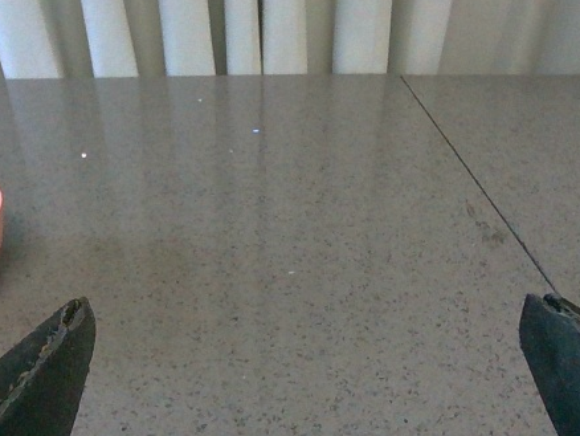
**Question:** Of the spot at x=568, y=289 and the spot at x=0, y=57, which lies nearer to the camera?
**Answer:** The spot at x=568, y=289.

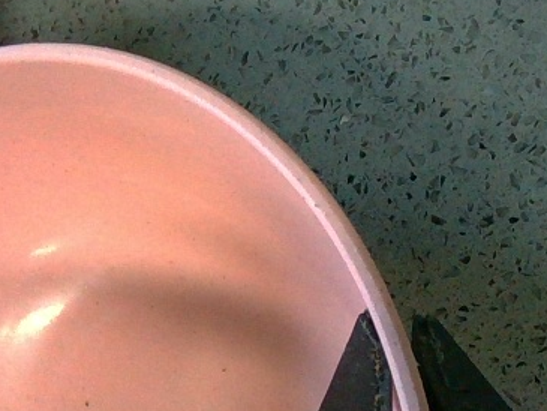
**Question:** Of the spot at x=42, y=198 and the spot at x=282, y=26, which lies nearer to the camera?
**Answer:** The spot at x=42, y=198.

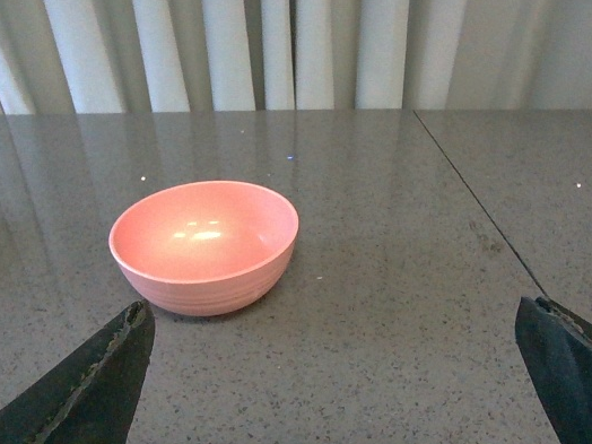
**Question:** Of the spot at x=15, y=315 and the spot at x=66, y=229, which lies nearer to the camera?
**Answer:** The spot at x=15, y=315.

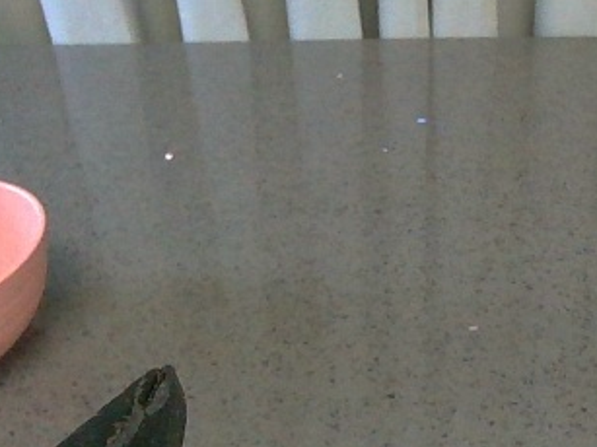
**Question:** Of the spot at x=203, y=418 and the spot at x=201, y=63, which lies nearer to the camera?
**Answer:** The spot at x=203, y=418.

